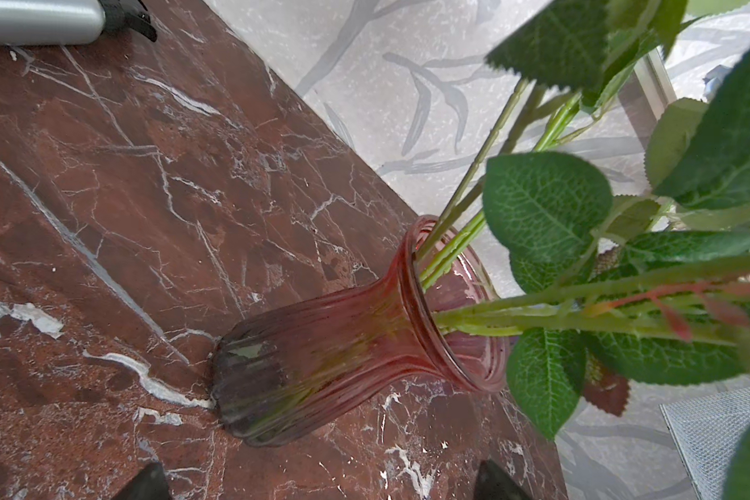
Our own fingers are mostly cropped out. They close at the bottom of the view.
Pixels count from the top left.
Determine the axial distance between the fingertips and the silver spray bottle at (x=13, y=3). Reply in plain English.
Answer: Along the gripper's pointing direction, the silver spray bottle at (x=13, y=3) lies ahead of the fingertips by 290 millimeters.
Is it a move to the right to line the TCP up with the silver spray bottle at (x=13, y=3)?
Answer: no
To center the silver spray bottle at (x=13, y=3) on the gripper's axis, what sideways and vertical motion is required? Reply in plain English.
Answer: To line the gripper up with the silver spray bottle at (x=13, y=3) in its own frame, it should move 233 millimeters left and 125 millimeters up.
